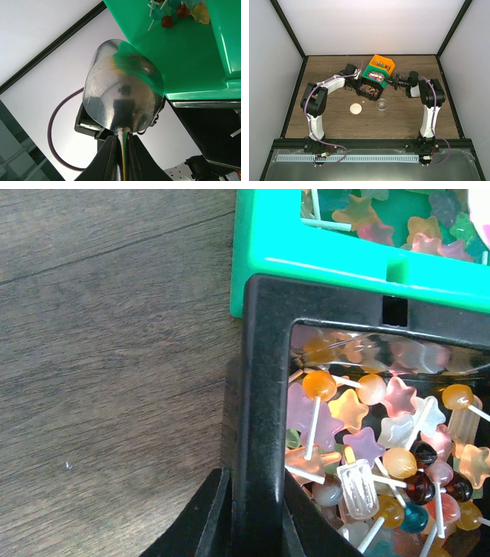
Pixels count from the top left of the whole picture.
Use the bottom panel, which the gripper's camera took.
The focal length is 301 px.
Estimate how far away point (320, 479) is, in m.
0.129
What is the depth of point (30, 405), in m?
0.119
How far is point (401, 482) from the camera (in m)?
0.142
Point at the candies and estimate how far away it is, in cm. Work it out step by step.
Pixel: (360, 434)
Endpoints: (354, 454), (375, 436)
Size in pixels = sqrt((375 - 354)^2 + (454 - 436)^2) = 28 px
Real size: about 1.3 cm
Depth = focal length * real size / size in pixels = 301 * 1.3 / 28 = 14.0 cm
